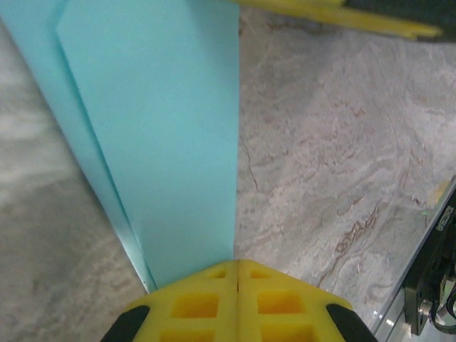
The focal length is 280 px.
[request] right of the claw: the blue paper at 141,95? (yes/no)
[reply] no
